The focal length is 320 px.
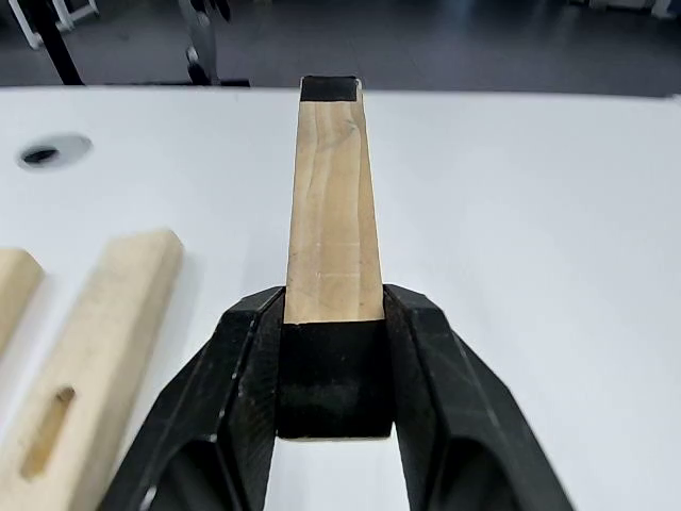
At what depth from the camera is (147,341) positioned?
6.34 inches

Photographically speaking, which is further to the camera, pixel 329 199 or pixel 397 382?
pixel 329 199

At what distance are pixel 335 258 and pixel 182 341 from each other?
0.357ft

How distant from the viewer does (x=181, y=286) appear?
190 mm

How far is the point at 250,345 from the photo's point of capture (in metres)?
0.067

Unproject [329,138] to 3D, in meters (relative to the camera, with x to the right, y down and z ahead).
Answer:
(-0.003, -0.057, 0.133)

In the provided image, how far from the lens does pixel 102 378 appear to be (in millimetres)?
131

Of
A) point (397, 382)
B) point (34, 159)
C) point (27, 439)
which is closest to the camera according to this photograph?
point (397, 382)

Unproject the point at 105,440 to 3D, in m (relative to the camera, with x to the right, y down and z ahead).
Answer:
(-0.090, 0.064, 0.125)

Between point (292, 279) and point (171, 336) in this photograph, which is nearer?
point (292, 279)

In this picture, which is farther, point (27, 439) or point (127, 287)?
point (127, 287)

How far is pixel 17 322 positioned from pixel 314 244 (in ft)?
0.580

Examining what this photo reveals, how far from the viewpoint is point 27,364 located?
15.6cm

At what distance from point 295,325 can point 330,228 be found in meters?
0.037

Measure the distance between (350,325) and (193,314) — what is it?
0.119m

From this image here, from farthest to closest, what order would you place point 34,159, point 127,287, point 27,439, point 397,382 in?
point 34,159 → point 127,287 → point 27,439 → point 397,382

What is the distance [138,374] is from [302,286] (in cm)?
10.6

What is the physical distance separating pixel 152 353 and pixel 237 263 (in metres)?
0.068

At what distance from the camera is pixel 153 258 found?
174 mm

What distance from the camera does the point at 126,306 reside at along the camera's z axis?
152 mm

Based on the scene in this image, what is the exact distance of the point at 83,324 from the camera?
5.73 inches

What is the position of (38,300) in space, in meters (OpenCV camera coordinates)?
(-0.167, 0.014, 0.180)

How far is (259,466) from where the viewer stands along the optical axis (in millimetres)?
69
